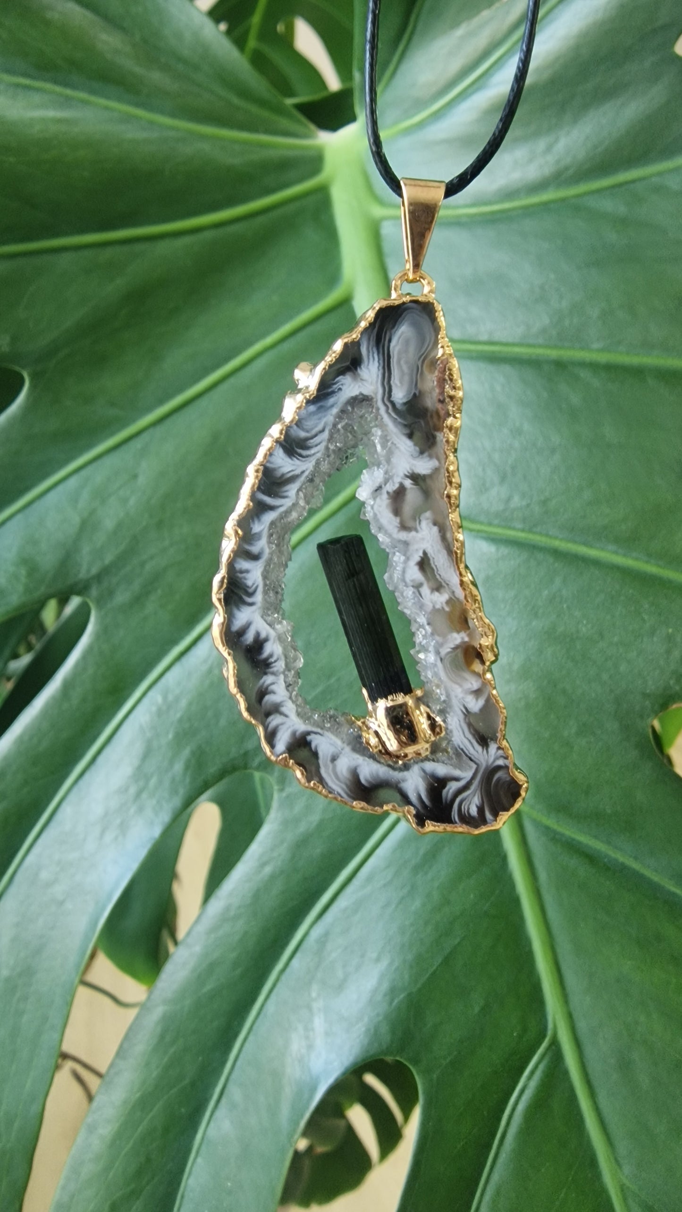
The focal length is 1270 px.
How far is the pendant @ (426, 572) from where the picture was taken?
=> 139 mm
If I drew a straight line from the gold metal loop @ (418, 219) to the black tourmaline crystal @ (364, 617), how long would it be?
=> 43 mm
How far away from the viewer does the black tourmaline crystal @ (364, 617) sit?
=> 138 mm
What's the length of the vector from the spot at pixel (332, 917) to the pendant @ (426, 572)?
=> 47 mm
